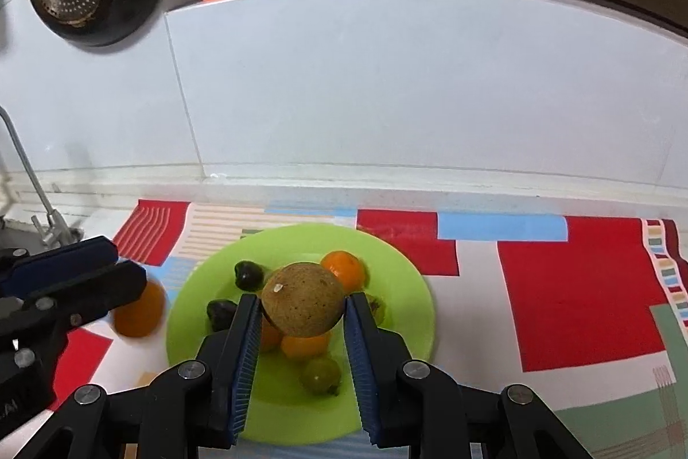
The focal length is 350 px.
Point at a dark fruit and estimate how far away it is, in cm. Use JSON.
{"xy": [247, 273], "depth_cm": 30.6}
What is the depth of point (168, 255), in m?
0.375
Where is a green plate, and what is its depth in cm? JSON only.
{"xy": [286, 415], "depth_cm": 20.9}
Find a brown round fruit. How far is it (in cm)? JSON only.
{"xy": [302, 299], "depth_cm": 10.9}
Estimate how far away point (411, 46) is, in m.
0.283
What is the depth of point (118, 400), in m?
0.067
